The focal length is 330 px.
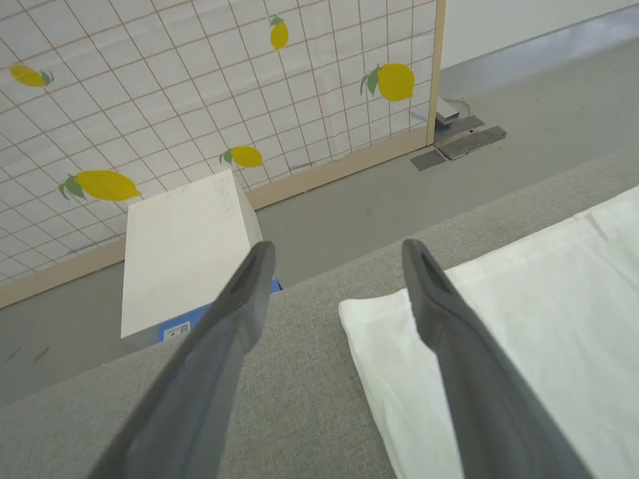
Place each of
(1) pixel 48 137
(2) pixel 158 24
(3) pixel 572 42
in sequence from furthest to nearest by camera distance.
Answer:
(3) pixel 572 42 > (1) pixel 48 137 > (2) pixel 158 24

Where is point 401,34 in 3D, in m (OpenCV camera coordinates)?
(0.150, -0.379, 0.582)

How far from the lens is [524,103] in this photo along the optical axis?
859mm

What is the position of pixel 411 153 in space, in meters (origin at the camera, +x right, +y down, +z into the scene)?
(0.234, -0.222, 0.823)

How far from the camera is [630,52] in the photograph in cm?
90.7

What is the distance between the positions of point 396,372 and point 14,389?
33.30 inches

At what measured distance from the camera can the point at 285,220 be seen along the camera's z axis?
30.53 inches

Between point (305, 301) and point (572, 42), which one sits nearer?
point (305, 301)

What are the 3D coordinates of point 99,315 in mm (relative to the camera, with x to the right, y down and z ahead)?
(-481, 165, 713)

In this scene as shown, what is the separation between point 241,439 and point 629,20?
5.272ft

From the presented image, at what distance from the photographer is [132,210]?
66.6 centimetres

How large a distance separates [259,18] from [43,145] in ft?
1.35

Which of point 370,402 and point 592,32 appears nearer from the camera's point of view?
point 370,402

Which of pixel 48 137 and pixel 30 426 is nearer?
pixel 30 426

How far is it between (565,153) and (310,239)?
0.63m

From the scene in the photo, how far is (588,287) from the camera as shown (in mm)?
196

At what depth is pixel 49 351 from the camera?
0.69 metres

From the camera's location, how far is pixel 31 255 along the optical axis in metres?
0.68

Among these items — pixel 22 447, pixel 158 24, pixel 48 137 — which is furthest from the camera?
pixel 48 137

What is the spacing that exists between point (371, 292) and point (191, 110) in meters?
0.50

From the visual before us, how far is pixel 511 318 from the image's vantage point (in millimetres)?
195

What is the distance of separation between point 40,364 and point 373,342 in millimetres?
802

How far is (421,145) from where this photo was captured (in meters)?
0.82
